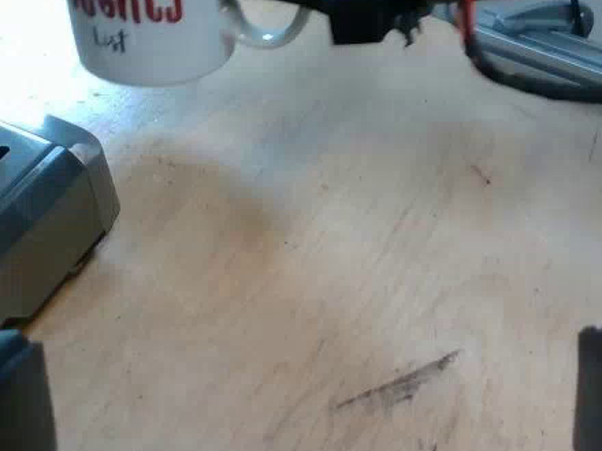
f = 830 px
(1) Quick one: depth of the surface at (x=178, y=8)?
Solution: About 36.8 centimeters
(2) Quick one: depth of the surface at (x=185, y=170)?
Solution: About 43.0 centimeters
(3) Quick one: depth of the surface at (x=193, y=219)?
Solution: About 40.6 centimeters
(4) Quick one: depth of the surface at (x=416, y=274)?
Solution: About 40.7 centimeters
(5) Quick one: depth of the surface at (x=356, y=26)?
Solution: About 29.0 centimeters
(6) Quick one: depth of the surface at (x=249, y=267)?
Solution: About 39.0 centimeters
(7) Quick one: depth of the surface at (x=575, y=231)?
Solution: About 45.0 centimeters
(8) Determine the distance from the surface at (x=178, y=8) to the surface at (x=249, y=267).
Solution: About 12.2 centimeters
